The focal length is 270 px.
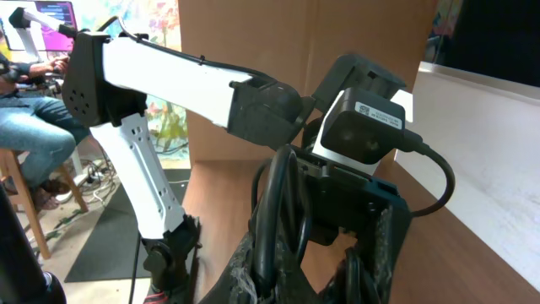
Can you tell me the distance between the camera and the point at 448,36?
3.152 feet

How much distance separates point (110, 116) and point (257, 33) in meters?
0.590

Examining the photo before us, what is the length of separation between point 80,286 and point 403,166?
170.7cm

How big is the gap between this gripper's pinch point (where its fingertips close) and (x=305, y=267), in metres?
0.570

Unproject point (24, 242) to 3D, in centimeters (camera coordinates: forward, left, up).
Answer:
(16.7, 15.0, -5.7)

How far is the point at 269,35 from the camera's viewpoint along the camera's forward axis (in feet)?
2.775

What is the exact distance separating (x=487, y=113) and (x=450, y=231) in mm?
331

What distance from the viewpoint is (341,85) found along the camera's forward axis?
25.8 cm

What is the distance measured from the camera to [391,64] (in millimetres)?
958

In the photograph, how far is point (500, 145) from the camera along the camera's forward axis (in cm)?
67.5

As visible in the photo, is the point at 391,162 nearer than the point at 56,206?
Yes

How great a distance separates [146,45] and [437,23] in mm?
1038

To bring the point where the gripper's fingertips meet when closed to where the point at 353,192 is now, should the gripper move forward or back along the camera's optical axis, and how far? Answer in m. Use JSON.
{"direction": "forward", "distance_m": 0.107}

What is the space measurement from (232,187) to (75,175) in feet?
6.819

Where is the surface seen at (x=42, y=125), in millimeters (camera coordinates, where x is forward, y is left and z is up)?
(1416, 1176, 133)

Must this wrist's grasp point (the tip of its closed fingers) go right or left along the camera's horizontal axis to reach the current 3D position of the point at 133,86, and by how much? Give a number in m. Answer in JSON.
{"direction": "left", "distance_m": 0.167}

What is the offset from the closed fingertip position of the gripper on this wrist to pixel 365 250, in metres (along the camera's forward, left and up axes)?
(0.094, -0.068, -0.034)

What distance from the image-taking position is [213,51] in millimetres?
840

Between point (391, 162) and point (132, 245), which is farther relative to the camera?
point (132, 245)

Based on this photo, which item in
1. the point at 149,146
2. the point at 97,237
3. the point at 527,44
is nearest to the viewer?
the point at 149,146

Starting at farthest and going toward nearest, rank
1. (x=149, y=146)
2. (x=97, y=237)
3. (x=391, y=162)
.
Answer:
(x=97, y=237) > (x=391, y=162) > (x=149, y=146)

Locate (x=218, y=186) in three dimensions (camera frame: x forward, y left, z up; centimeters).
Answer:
(88.5, 15.8, -11.4)

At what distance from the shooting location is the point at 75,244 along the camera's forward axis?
1715 millimetres

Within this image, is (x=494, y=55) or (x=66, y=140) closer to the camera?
(x=494, y=55)

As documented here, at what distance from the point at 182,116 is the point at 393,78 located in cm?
261.3

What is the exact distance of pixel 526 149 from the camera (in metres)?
0.616

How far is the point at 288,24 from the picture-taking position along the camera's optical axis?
2.755 ft
